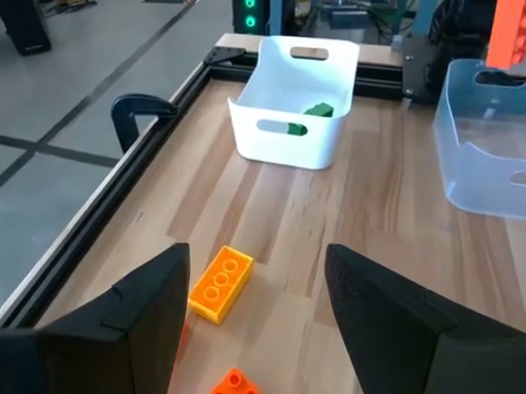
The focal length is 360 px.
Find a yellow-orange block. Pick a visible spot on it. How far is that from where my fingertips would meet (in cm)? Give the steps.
Where the fingertips would meet: pixel (264, 262), depth ~ 11.0 cm
Yellow-orange block: pixel (219, 284), depth ~ 31.6 cm
Ahead = object depth - fingertip depth = 31.6 - 11.0 = 20.6 cm
Right of the fingertips ~ -2.0 cm
Down from the fingertips ~ 5.5 cm
Straight-line distance = sqrt(ahead**2 + right**2 + down**2) = sqrt(20.6**2 + (-2.0)**2 + 5.5**2) = 21.4 cm
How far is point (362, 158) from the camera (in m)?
0.445
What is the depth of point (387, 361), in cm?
7.6
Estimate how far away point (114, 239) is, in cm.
38.1
